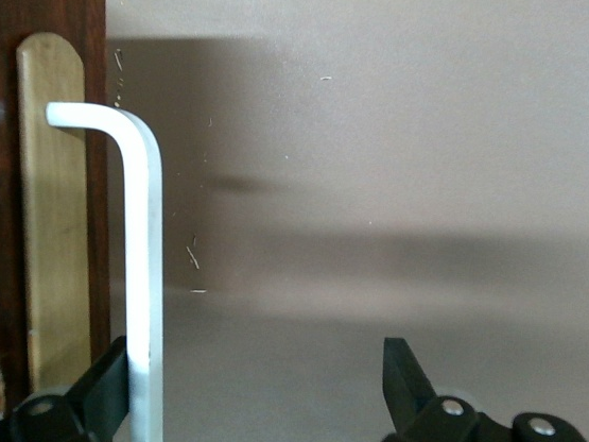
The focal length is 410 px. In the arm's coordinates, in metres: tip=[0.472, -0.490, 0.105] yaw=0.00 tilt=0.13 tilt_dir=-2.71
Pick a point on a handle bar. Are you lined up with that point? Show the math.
Handle bar: at (142, 252)
Where the gripper would land: (294, 260)
Gap right in the image ≈ -0.030 m
Gap up in the image ≈ 0.049 m
Image right, in the arm's axes = (cos(yaw), sin(yaw)) = (cos(0.00), sin(0.00)) = (1.000, 0.000)
Image up, in the arm's axes = (-sin(yaw), cos(yaw)) = (0.000, 1.000)
Move = gap right × image right + gap up × image up = -0.030 × (1.000, 0.000) + 0.049 × (0.000, 1.000) = (-0.030, 0.049) m
New position = tip + move = (0.472, -0.490) + (-0.030, 0.049) = (0.442, -0.441) m
Distance to move = √((-0.030)² + 0.049²) = 0.057 m
Lined up (within 0.02 m)? 0.057 ≥ 0.02, so no
